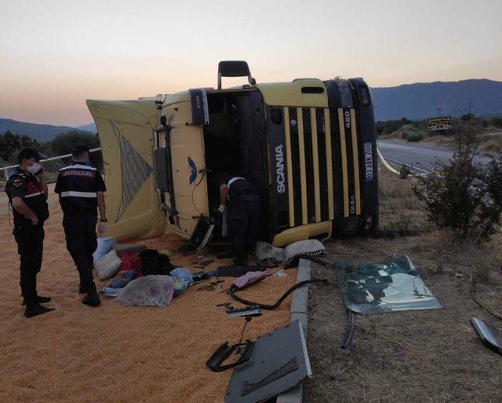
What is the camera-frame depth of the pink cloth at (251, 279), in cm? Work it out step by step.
Opposite edges: (233, 285), (265, 271)
True span parallel to the image plane ≈ 42.2 cm
Span in the image = sqrt((265 - 233)^2 + (285 - 271)^2) = 35 px
Focal length ≈ 450 px
Depth = focal length * true span / span in the image = 450 * 42.2 / 35 = 542.6 cm
